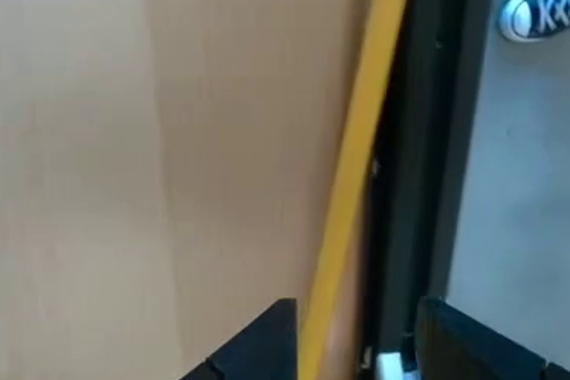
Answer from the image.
In the wrist view, how should the gripper be shifted to sit in line with the black frame rail seen at (419, 136)? A rough figure will do. Answer: Approximately 18 mm to the right and 37 mm up.
Report the depth value at the black frame rail seen at (419, 136). A rough figure will do. Answer: Roughly 117 mm.
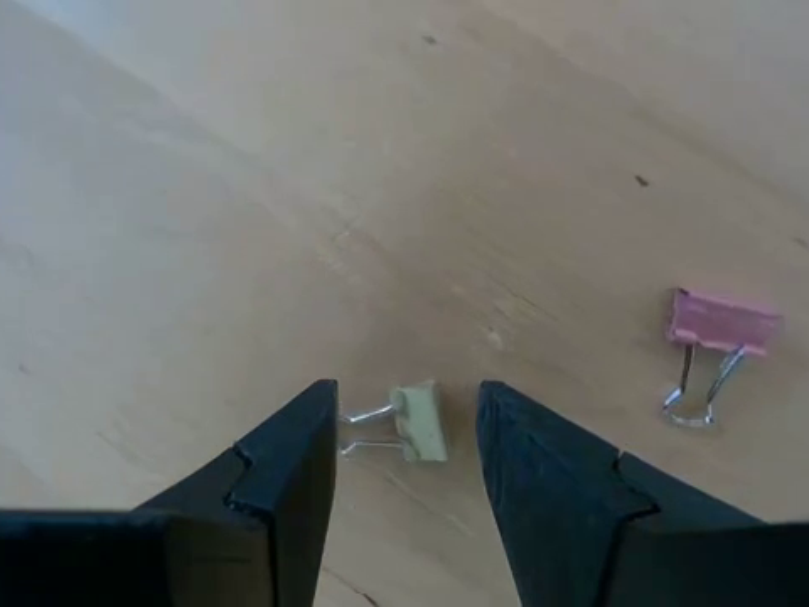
In the wrist view, how should the gripper be shifted to sit in line with the pink binder clip seen at (720, 324)? A rough figure will do. Answer: Approximately 54 mm to the right and 20 mm up.
Report the depth value at the small cream binder clip seen at (417, 420). A rough figure will do. Answer: Roughly 109 mm.
